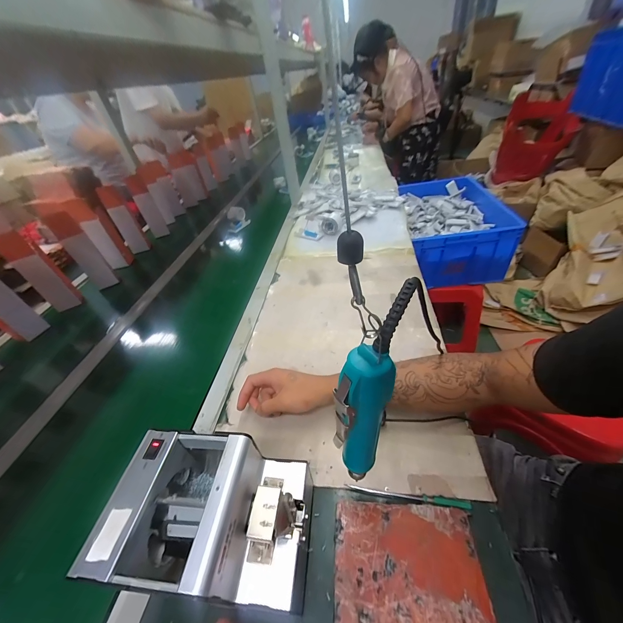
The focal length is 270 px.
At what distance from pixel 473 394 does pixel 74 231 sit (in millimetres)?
1013

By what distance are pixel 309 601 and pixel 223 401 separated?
11.53 inches

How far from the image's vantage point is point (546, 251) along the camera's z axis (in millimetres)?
1569

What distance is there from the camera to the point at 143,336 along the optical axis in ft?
3.382

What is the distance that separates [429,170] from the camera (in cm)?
186.3

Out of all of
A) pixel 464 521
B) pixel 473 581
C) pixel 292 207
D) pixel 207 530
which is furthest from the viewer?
pixel 292 207

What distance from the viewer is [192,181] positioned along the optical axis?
1.292 m

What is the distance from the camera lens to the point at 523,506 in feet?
1.384

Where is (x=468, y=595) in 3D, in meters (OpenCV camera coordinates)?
(0.147, 0.266, 0.255)

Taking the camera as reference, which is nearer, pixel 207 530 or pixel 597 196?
pixel 207 530

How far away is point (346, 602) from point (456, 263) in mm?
964

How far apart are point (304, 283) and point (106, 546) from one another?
0.576 meters

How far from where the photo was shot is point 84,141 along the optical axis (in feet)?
4.054

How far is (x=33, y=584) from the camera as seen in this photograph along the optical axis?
0.569m

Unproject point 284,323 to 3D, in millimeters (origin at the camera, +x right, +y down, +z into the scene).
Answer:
(-60, 27, 610)

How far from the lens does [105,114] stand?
1.014 metres

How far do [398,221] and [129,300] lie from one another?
0.922 meters

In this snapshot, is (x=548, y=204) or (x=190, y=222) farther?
(x=548, y=204)

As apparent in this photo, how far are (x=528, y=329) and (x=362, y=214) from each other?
1054 millimetres

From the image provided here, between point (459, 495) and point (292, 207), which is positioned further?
point (292, 207)

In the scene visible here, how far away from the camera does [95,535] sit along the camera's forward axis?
0.775ft

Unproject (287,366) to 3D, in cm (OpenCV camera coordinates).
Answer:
(-4.7, 10.7, 53.2)

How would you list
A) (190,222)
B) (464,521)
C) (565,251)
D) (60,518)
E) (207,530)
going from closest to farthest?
1. (207,530)
2. (464,521)
3. (60,518)
4. (190,222)
5. (565,251)
